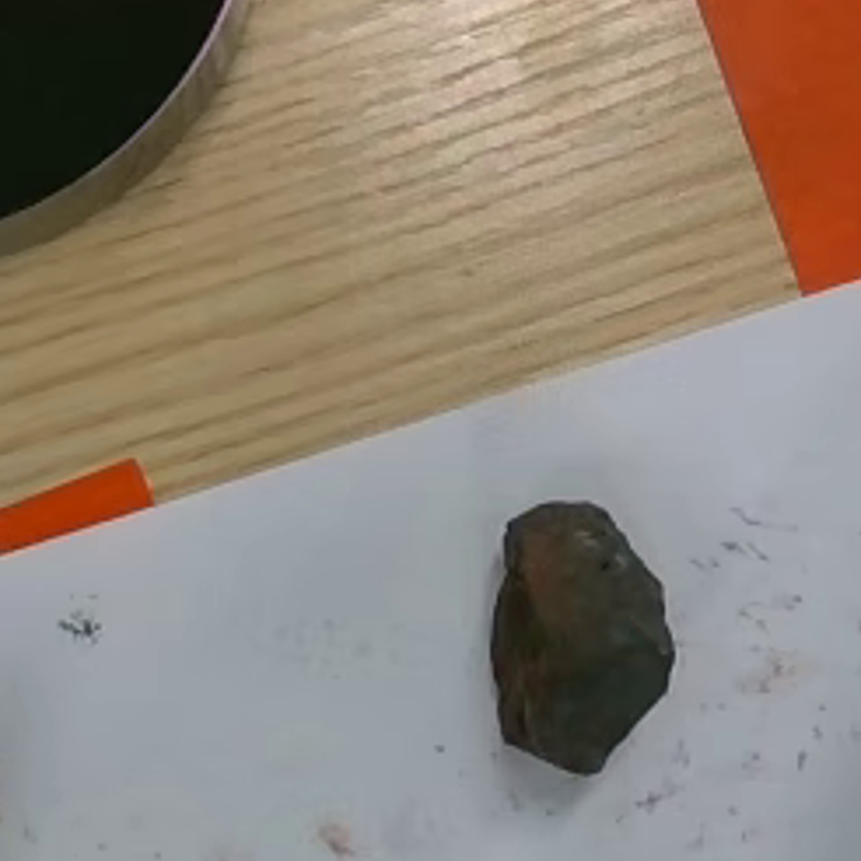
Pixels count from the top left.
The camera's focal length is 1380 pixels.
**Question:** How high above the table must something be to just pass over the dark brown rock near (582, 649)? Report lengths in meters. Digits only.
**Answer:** 0.02

